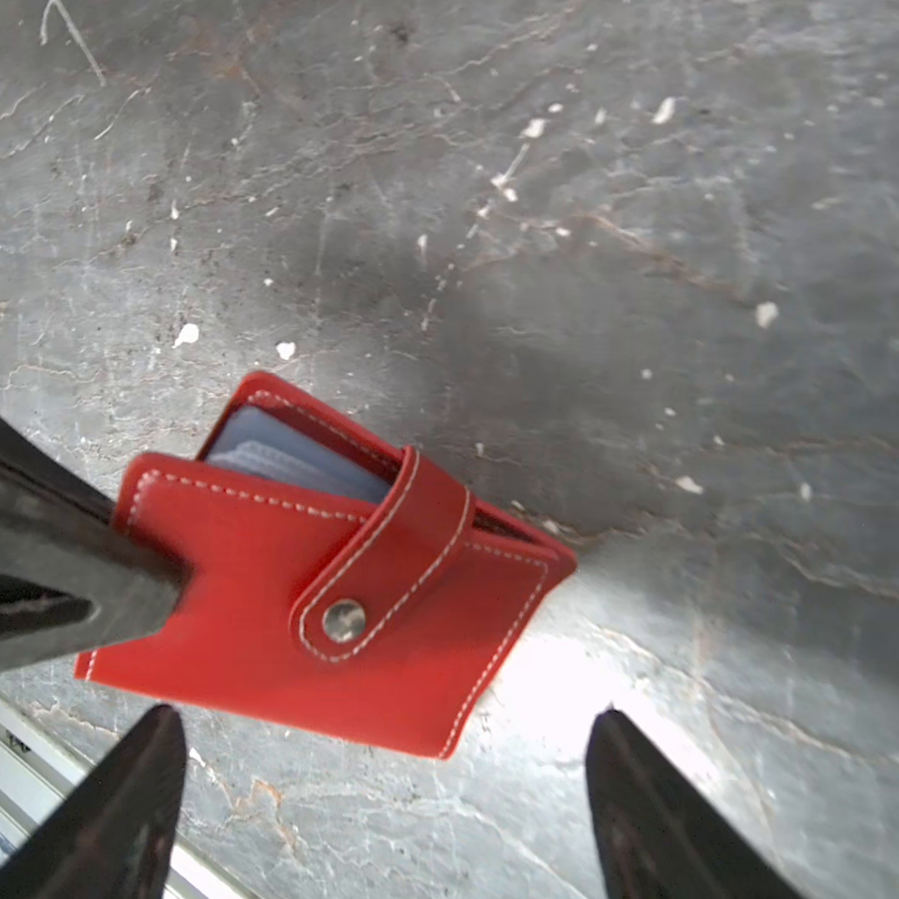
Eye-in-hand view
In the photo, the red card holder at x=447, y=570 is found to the right of the gripper.
